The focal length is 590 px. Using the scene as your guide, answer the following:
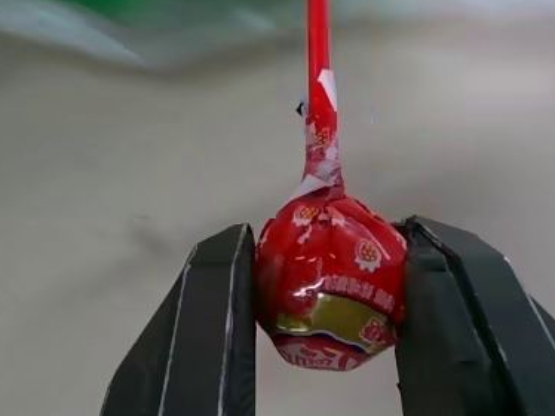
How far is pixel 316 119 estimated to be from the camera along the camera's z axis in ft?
0.339

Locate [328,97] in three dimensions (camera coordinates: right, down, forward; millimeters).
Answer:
(9, -20, 105)

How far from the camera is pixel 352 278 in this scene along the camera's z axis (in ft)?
0.266

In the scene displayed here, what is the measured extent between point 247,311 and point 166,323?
0.014 meters

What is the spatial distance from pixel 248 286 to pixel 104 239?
8.5 cm

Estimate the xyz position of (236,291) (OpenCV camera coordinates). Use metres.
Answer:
(-0.005, 0.011, 0.074)

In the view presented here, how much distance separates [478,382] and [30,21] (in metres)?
0.184

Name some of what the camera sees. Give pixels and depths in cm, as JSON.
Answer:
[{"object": "red lollipop", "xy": [333, 296], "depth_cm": 8.1}]

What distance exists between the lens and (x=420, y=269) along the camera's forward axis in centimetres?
7.8

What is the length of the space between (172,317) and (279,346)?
0.022 metres

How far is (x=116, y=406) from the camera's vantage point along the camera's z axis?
0.205 feet

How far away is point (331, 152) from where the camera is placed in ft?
0.325

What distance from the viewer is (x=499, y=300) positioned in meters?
0.069

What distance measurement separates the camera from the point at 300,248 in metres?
0.083

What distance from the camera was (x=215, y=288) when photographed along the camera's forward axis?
0.073m
